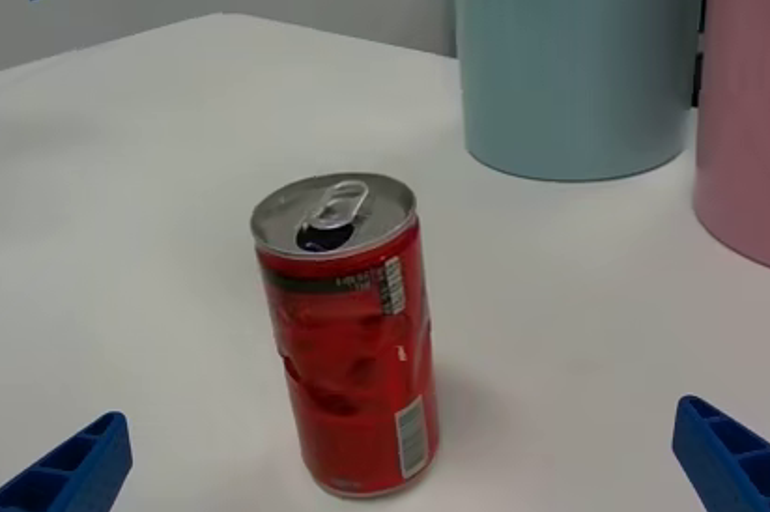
Question: With the gripper opened to 0.02 m, will the can fit between the fingers?
Answer: No

Question: Depth reading at the can?
Answer: About 0.222 m

Question: Whats the length of the can
Answer: About 0.112 m

